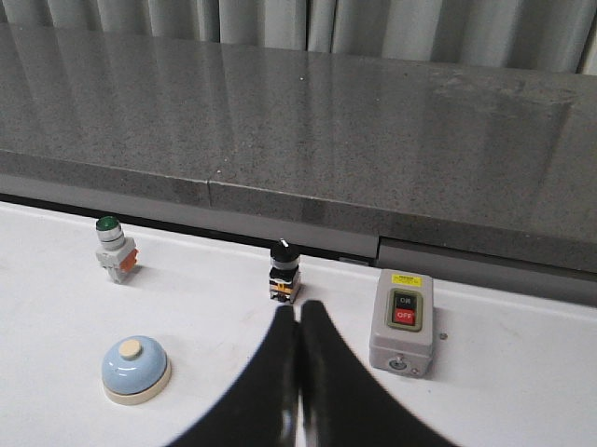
- how far away is the point at (x=137, y=25) from the point at (x=398, y=294)
[inches] A rough figure will do. Answer in JSON.
- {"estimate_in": 41}
- Estimate the distance that separates the point at (x=61, y=129) and the point at (x=13, y=416). [inches] A rough figure will do. Answer in JSON.
- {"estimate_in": 18}
- Less than 40 inches from the camera: is that where the point at (x=61, y=129) is? Answer in JSON.
- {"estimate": true}
- Tell me how far into the scene the point at (x=398, y=294) sits, measured from the camera. [inches] A rough figure will do. Answer in JSON.
- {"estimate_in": 18}
